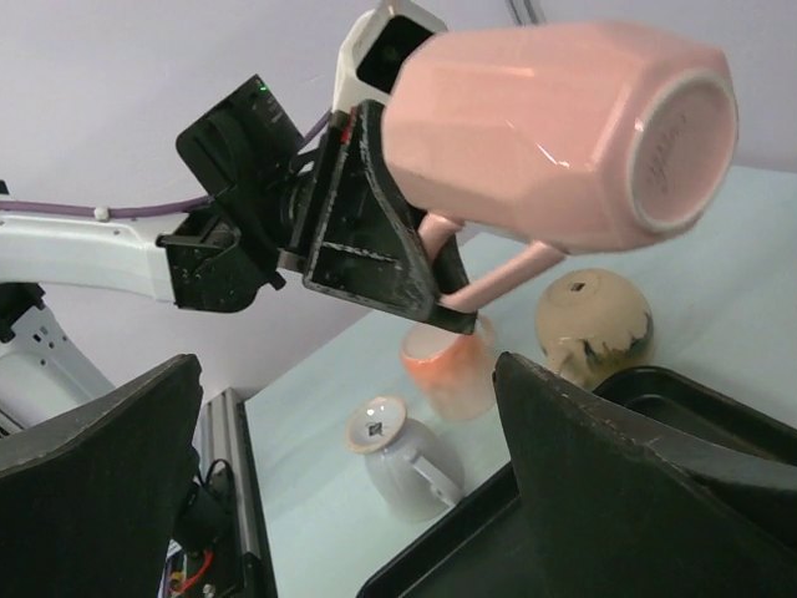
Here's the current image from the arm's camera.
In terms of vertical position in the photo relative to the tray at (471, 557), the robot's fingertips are further up.
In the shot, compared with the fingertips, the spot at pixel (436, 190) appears higher.
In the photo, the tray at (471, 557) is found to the right of the gripper.
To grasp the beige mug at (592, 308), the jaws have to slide right.
